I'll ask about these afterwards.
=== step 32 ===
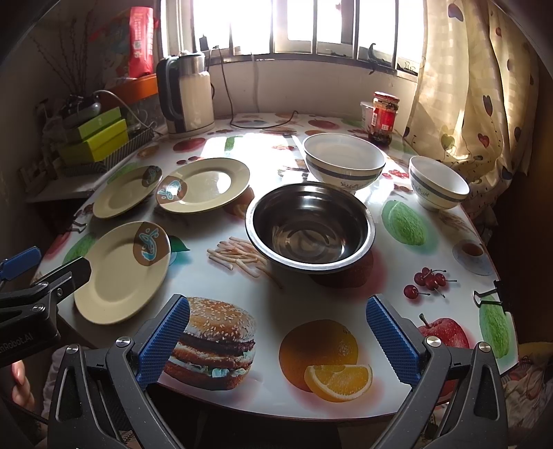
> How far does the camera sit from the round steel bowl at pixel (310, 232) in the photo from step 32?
242 mm from the camera.
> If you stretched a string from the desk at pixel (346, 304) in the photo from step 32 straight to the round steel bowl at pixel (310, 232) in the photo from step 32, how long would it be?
I'd say 93 mm.
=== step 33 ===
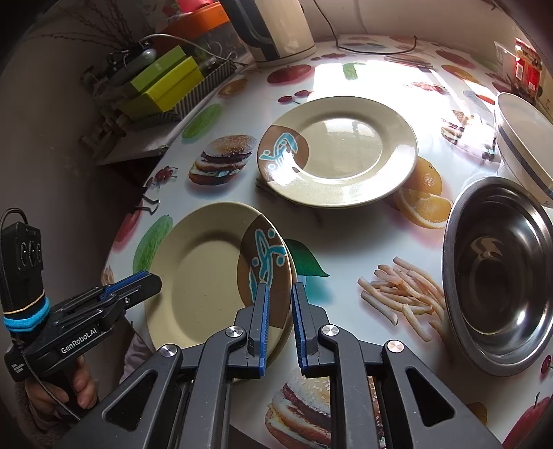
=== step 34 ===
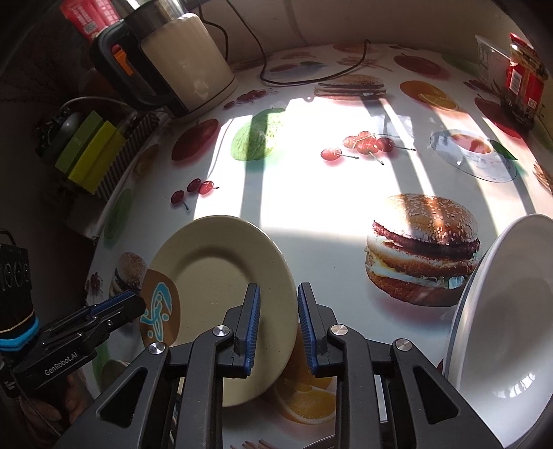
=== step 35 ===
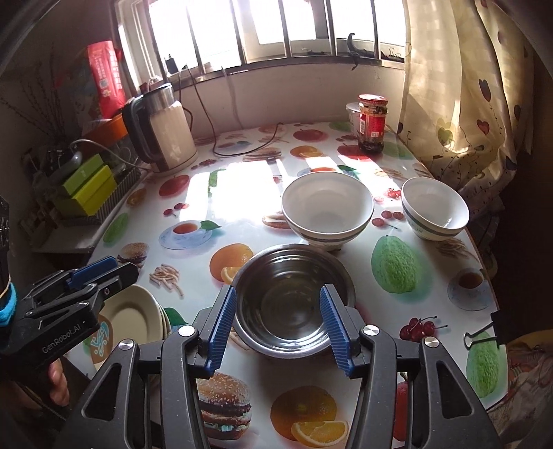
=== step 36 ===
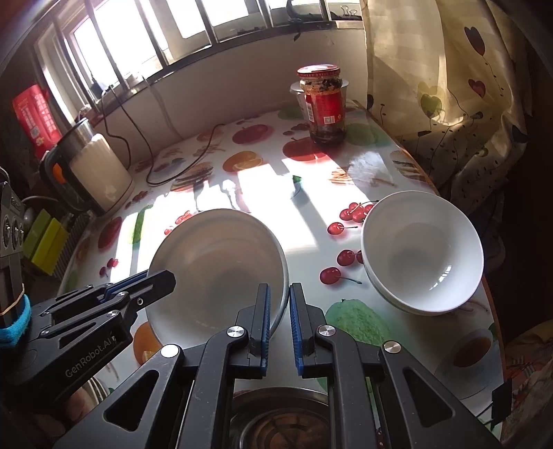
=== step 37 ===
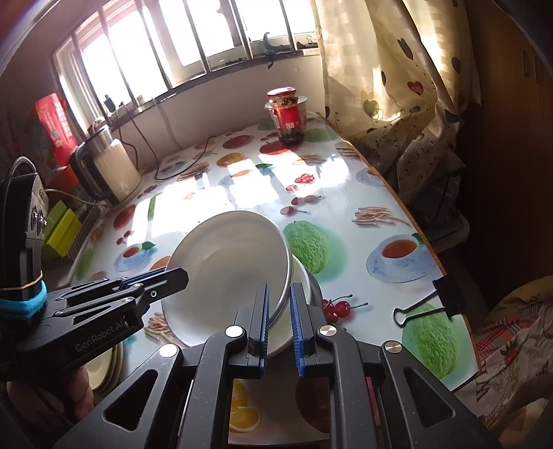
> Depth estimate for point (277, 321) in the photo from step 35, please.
227 mm.
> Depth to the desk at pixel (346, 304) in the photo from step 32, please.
183 mm.
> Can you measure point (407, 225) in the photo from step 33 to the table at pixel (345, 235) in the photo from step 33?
Looks like 49 mm.
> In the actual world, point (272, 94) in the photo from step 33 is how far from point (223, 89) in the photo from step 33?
About 158 mm.
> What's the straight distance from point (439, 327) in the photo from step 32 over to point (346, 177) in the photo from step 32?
~194 mm
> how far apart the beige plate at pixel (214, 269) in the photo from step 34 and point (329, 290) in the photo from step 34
Best guess: 86 mm.
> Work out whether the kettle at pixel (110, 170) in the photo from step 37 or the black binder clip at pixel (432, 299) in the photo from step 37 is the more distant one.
Probably the kettle.
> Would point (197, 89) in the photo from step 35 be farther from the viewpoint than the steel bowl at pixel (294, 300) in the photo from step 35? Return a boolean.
true
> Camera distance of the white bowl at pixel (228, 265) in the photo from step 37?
Roughly 178 mm.
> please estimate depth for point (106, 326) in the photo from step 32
It's 155 mm away.
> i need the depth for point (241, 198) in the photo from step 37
I'd estimate 381 mm.
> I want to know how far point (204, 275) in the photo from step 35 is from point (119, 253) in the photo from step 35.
Best guess: 225 mm.
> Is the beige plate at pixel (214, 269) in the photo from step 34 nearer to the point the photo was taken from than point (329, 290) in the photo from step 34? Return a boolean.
false
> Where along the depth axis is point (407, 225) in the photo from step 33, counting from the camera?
It's 138 mm away.
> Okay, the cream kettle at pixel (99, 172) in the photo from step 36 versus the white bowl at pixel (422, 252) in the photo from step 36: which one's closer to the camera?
The white bowl is closer to the camera.
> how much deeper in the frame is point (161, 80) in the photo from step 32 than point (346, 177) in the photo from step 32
Something like 110 mm.
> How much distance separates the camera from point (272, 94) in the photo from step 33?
Somewhere near 279 mm.
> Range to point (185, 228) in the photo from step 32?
Point (185, 228) in the photo from step 32 sits about 255 mm away.
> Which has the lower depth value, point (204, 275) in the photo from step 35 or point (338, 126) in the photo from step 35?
It's point (204, 275) in the photo from step 35.
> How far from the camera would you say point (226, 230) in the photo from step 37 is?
Estimated at 178 mm.
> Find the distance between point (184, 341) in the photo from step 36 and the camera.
133 mm from the camera.
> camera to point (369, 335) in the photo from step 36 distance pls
About 161 mm from the camera.
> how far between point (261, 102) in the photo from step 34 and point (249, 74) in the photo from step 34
That's roughly 144 mm.
